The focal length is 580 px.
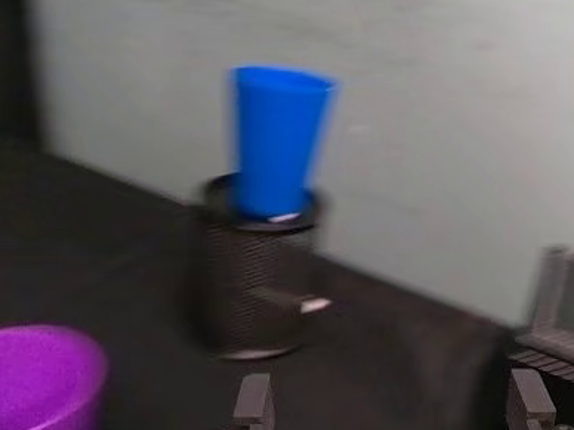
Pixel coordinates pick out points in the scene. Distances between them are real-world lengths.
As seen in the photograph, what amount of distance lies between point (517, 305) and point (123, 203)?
1.607ft

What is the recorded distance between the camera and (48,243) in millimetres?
490

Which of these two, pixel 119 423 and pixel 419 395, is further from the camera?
pixel 419 395

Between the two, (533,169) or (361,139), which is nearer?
(533,169)

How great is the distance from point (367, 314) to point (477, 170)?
32.9cm

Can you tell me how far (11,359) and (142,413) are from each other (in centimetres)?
9.9

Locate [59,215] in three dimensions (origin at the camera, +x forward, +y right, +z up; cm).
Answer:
(53.7, -19.9, 0.0)

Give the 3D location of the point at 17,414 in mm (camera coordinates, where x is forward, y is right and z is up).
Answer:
(268, -117, -87)

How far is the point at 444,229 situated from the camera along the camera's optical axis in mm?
742

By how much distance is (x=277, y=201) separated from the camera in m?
0.36

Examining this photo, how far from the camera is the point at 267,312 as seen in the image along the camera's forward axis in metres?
0.37

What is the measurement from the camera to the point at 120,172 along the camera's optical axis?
1040 millimetres

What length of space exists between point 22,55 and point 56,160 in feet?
1.45

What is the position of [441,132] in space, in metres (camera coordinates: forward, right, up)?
(0.703, 0.191, 0.102)

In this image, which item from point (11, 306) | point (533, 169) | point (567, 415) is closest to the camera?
point (567, 415)

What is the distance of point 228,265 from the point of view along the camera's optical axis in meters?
0.36

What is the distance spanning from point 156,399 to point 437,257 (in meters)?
0.50

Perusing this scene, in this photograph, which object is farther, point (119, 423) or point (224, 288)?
point (224, 288)

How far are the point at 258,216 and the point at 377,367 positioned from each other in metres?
0.13

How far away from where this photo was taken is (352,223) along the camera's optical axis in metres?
0.82

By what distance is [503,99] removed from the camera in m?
0.65

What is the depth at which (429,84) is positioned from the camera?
27.24 inches

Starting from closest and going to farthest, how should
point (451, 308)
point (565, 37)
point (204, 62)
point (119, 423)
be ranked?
point (119, 423) → point (451, 308) → point (565, 37) → point (204, 62)
